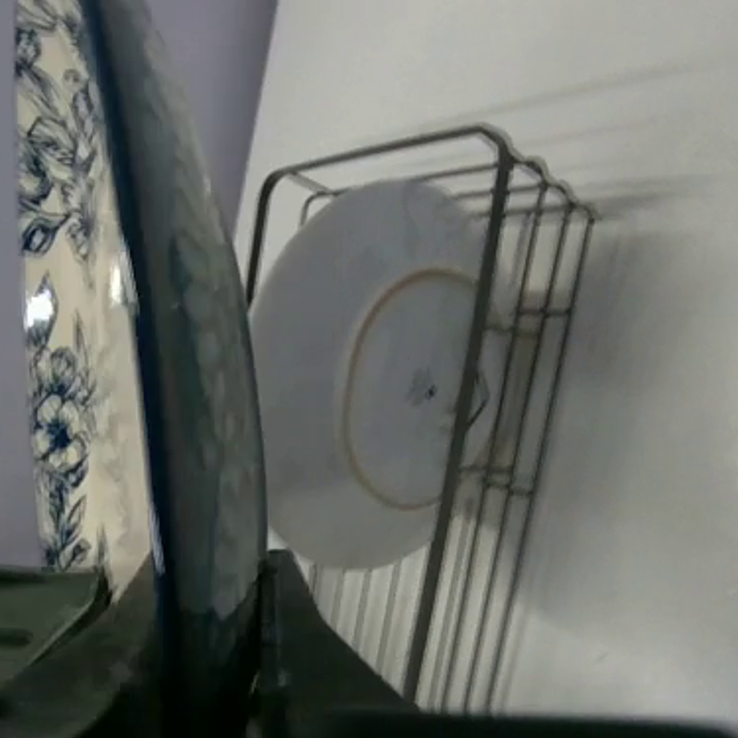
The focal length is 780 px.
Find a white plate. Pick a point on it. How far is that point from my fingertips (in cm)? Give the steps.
Where the fingertips would meet: at (225, 564), depth ≈ 14.9 cm
White plate: at (386, 372), depth ≈ 38.2 cm
Ahead = object depth − fingertip depth = 38.2 − 14.9 = 23.3 cm
Right of the fingertips ≈ 7.0 cm
Down from the fingertips ≈ -6.4 cm
Distance = √(ahead² + right² + down²) = √(23.3² + 7.0² + (-6.4)²) = 25.2 cm
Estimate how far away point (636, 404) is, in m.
0.42
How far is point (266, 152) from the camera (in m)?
0.81
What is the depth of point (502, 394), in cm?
43.1
